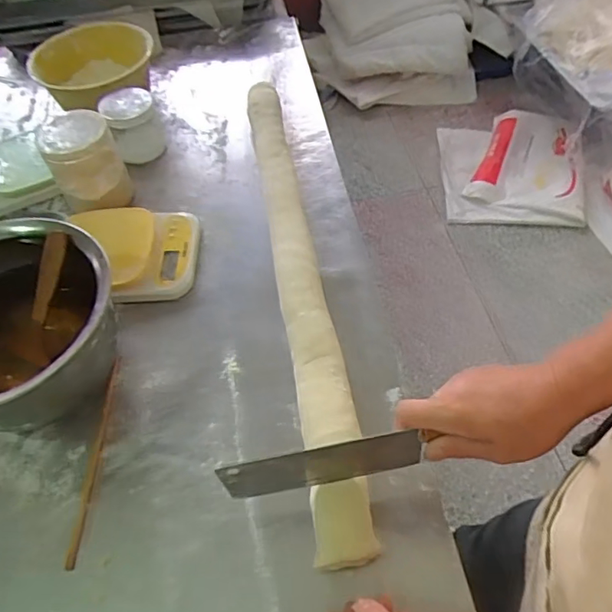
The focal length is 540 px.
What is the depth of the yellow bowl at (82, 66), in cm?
94.0
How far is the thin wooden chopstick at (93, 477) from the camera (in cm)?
58.7
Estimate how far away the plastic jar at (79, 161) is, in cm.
79.5
